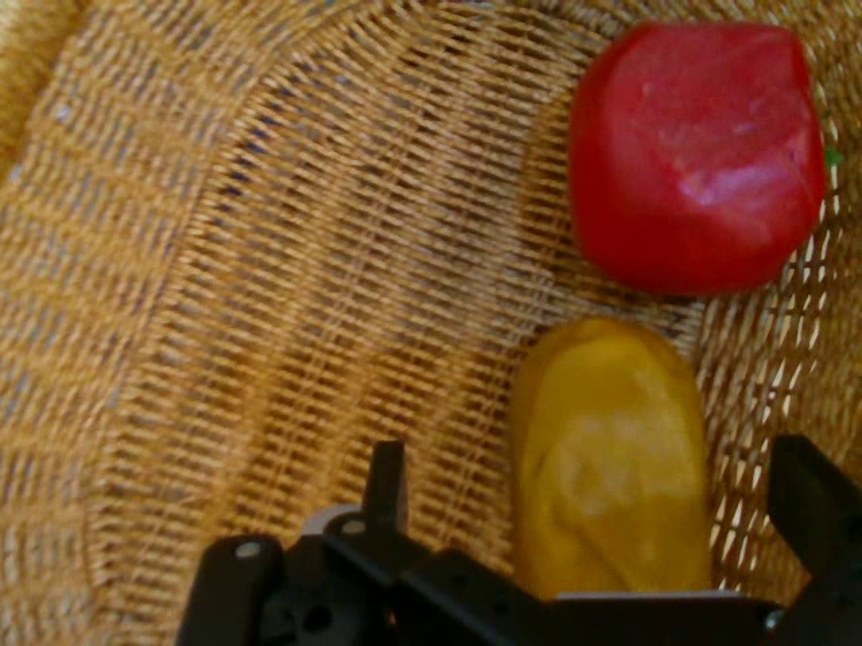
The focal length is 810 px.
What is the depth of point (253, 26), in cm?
27.8
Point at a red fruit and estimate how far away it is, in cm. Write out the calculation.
Location: (695, 155)
Edges: (570, 159), (823, 159)
Size in pixels = 823 - 570 = 253 px
Real size ≈ 6.4 cm
Distance from the camera = focal length × real size / size in pixels = 810 × 6.4 / 253 = 20.5 cm
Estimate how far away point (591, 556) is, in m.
0.210
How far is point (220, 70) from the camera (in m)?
0.278
